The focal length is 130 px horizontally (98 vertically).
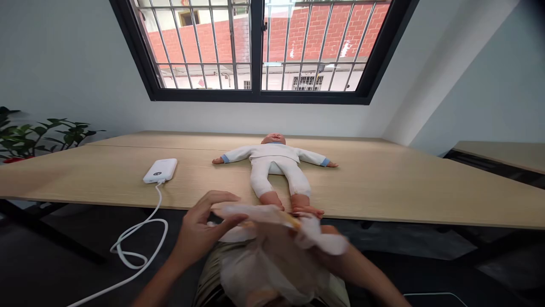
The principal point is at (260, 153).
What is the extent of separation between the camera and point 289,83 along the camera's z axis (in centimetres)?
421.8

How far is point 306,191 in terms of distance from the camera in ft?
1.048

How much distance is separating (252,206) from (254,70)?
37.63 inches

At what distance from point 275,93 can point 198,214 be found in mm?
960

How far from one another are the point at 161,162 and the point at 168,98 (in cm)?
73.1

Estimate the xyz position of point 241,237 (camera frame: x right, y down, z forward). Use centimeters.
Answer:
(-3.7, 21.5, 25.8)

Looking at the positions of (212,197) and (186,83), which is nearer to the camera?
(212,197)

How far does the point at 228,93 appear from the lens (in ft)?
2.929

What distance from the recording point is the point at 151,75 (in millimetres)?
826

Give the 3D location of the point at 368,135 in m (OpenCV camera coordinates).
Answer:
(0.823, -0.176, 1.023)

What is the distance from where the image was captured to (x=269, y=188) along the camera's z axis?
0.331m

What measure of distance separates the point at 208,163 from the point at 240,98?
0.655 meters

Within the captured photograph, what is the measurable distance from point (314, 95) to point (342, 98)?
191 millimetres

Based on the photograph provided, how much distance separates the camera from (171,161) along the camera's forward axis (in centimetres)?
49.0

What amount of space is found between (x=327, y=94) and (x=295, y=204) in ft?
3.202

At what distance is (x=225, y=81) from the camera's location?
4757 millimetres

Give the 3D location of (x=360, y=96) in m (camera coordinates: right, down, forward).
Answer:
(0.641, -0.476, 0.866)

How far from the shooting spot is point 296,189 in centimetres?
32.4

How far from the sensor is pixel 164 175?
414mm
